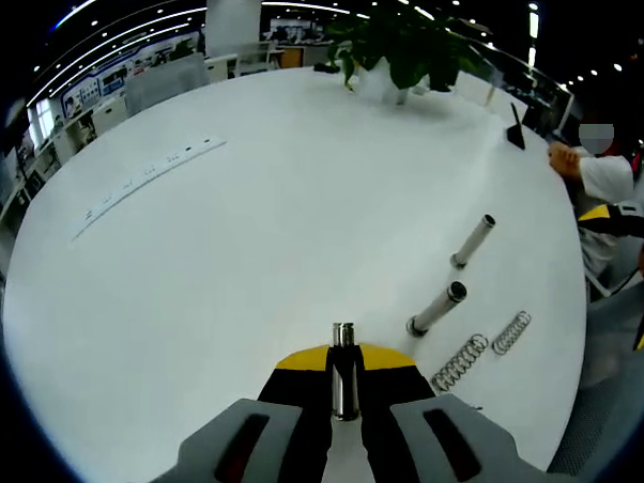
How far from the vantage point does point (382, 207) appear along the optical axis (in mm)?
227

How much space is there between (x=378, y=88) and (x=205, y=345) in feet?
1.977

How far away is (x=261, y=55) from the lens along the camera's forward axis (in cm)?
215.9

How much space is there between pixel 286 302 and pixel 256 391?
6.7 centimetres

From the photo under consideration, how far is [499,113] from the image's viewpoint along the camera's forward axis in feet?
2.659

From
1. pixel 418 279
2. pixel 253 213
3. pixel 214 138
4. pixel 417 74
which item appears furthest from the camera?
pixel 417 74

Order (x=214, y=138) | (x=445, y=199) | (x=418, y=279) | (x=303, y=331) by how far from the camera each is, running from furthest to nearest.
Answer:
(x=214, y=138), (x=445, y=199), (x=418, y=279), (x=303, y=331)

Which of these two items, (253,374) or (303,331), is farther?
(303,331)

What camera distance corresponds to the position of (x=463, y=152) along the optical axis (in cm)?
34.9

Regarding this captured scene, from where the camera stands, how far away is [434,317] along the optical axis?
0.120 m

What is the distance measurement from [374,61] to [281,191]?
1.409ft

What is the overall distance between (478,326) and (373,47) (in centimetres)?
54.8

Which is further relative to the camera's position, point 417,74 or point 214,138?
point 417,74

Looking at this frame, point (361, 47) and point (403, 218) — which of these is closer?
point (403, 218)

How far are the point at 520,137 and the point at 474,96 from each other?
628 millimetres

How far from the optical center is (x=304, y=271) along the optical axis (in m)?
0.175

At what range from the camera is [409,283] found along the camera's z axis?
0.171 meters

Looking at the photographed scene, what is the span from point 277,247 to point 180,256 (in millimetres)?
92

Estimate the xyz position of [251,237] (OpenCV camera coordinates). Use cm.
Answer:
(-6.2, -0.3, 19.3)

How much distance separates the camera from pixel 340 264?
0.593ft

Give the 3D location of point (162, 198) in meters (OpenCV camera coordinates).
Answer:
(-0.197, -0.052, 0.224)

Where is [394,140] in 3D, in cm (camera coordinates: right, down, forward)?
(11.8, -16.9, 33.7)

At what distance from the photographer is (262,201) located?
0.733 feet
